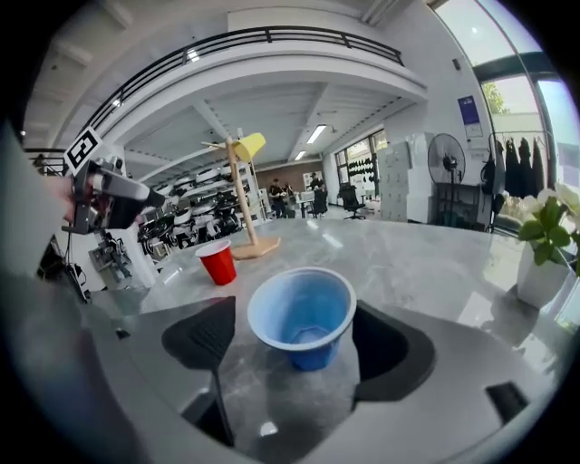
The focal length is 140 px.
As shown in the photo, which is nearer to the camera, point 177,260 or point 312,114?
point 177,260

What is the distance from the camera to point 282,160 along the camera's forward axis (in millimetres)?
5032

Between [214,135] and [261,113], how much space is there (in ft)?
4.043

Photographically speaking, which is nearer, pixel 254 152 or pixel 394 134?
pixel 254 152

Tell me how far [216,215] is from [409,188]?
3.344 meters

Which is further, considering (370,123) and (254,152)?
(370,123)

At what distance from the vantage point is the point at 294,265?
285 millimetres

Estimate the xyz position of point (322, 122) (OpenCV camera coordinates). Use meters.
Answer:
(0.788, -2.978, 3.049)

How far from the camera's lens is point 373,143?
342.4 cm

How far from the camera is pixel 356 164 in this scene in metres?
4.502

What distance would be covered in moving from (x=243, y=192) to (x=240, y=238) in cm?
25.6

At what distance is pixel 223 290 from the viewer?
0.240 m

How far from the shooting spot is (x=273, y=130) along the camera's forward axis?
307.5cm

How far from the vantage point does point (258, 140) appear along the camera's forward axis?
1.132 feet

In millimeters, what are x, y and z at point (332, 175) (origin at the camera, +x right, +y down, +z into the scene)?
(1632, -2407, 5314)

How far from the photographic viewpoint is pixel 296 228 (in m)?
0.541

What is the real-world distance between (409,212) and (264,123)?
373.9 centimetres
